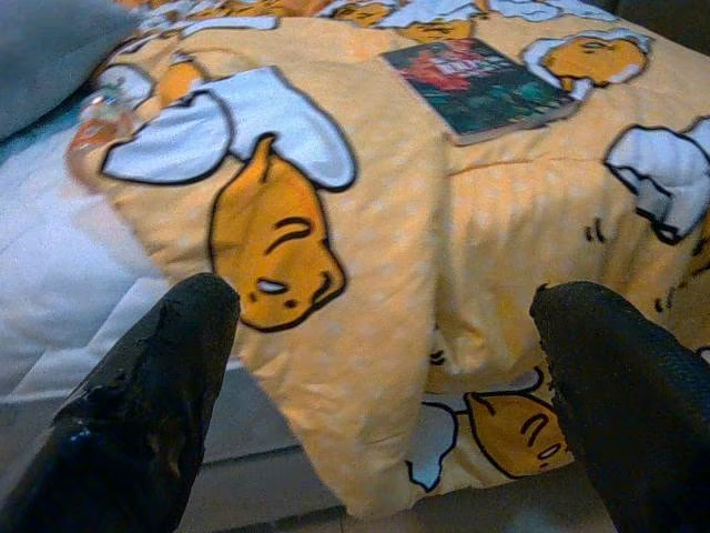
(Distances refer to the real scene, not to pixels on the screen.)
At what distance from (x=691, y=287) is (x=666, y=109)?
0.554ft

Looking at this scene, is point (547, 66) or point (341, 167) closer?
point (341, 167)

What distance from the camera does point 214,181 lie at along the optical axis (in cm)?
35.1

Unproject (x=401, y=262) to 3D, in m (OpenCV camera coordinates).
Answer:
(0.033, 0.000, 0.331)

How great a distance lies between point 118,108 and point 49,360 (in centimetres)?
28.1

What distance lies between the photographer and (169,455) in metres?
0.065

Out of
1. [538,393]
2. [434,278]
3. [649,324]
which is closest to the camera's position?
[649,324]

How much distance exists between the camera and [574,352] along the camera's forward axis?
0.087 m

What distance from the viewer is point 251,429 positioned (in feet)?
1.555

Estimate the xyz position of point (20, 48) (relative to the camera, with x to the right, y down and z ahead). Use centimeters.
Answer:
(-37.3, -23.9, 50.4)

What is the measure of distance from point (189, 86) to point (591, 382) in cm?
42.8

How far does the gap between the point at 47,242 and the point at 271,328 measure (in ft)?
0.731

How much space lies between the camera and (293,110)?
378mm

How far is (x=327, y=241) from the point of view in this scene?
334 mm

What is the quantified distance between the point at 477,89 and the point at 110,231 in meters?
0.381

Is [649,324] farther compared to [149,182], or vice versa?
[149,182]

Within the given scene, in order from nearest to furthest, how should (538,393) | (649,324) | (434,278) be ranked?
(649,324) < (434,278) < (538,393)

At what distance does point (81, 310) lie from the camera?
0.379m

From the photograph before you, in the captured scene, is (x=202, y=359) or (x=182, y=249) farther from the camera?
(x=182, y=249)

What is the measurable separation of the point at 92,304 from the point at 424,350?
278 mm

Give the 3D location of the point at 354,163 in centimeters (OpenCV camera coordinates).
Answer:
(-0.1, -7.8, 35.5)

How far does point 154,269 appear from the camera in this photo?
1.249ft

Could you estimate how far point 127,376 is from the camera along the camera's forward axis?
0.061 meters
